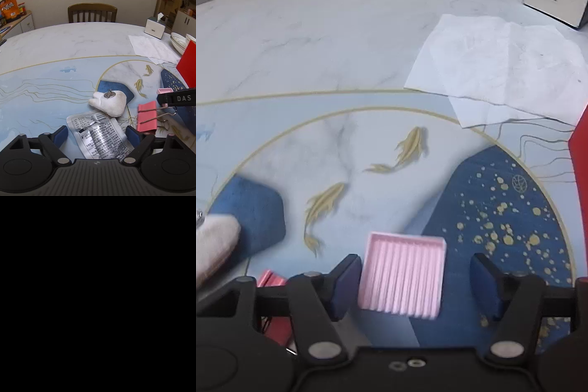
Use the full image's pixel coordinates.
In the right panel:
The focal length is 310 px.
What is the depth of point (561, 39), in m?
0.290
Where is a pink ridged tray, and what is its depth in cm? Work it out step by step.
Location: (403, 274)
Endpoints: (397, 315), (405, 235)
Size in the image = √((405 − 397)² + (315 − 235)²) = 80 px
Actual size ≈ 4.3 cm
Distance from the camera = focal length × actual size ÷ size in the image = 310 × 4.3 ÷ 80 = 16.7 cm
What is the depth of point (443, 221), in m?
0.182
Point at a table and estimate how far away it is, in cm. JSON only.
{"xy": [299, 42], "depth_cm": 28.9}
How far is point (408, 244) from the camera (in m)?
0.167
